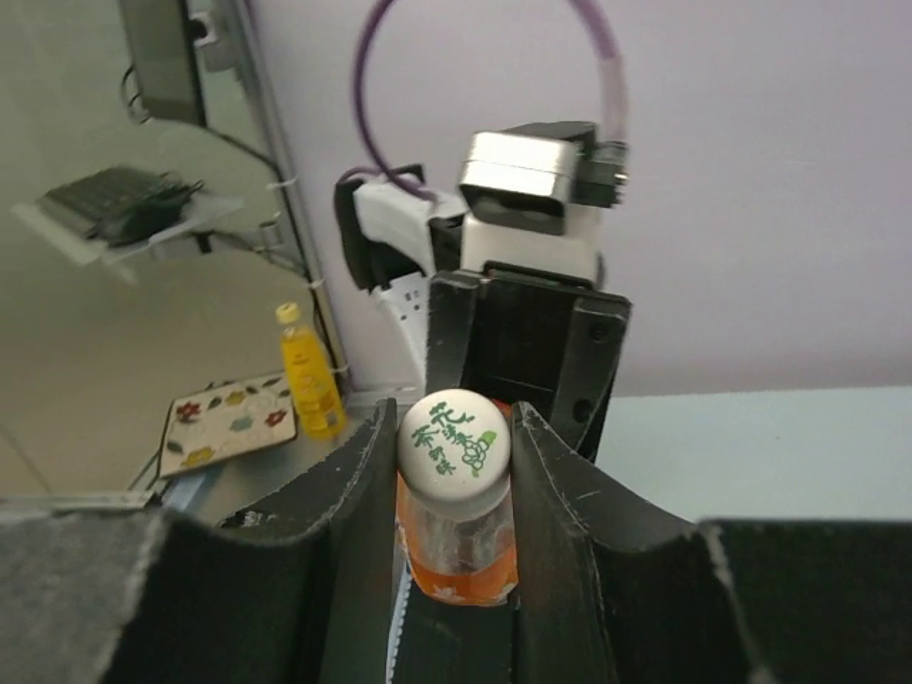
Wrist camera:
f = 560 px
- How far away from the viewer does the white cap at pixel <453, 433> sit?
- 13.6 centimeters
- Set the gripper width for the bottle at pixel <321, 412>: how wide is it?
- 6.3 centimeters
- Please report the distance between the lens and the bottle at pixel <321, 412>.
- 85.9 centimeters
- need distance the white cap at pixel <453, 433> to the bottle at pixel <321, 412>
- 75.9 centimeters
